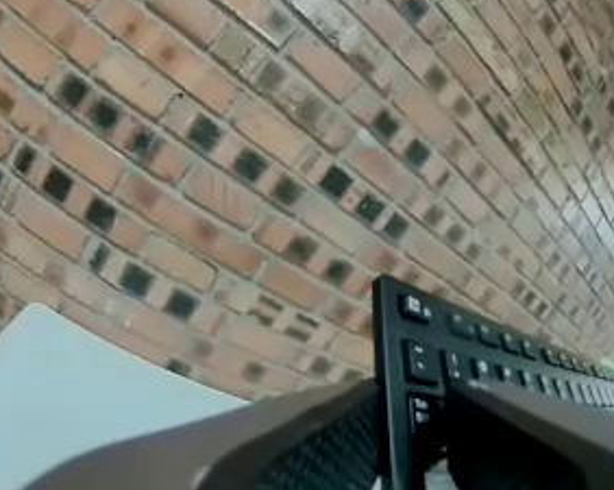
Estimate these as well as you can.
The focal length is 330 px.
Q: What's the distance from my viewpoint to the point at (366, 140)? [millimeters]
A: 498
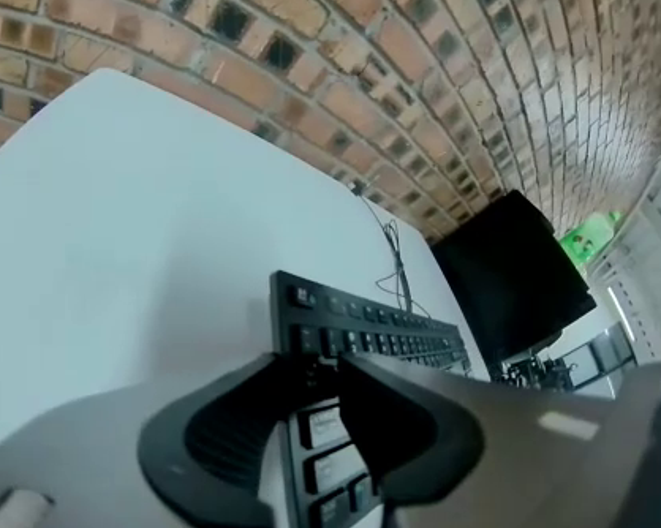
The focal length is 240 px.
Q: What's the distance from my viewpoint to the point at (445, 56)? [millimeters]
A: 285
